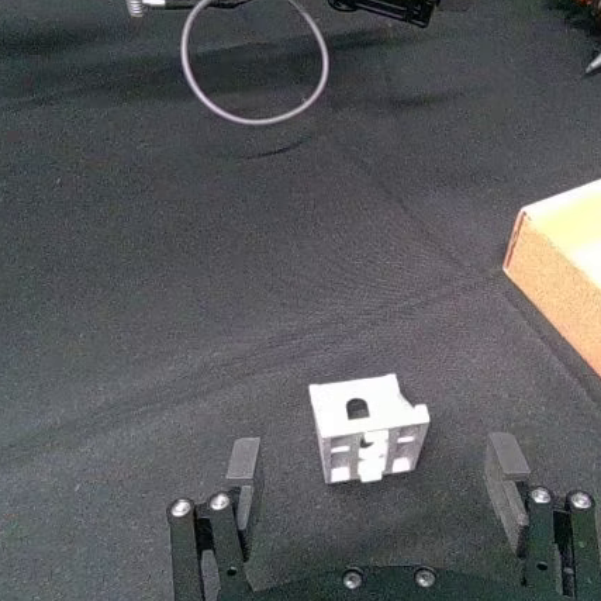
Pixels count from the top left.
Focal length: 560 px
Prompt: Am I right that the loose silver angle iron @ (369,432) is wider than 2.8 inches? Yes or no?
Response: No

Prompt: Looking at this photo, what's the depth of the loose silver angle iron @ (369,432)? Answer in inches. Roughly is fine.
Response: 7 inches

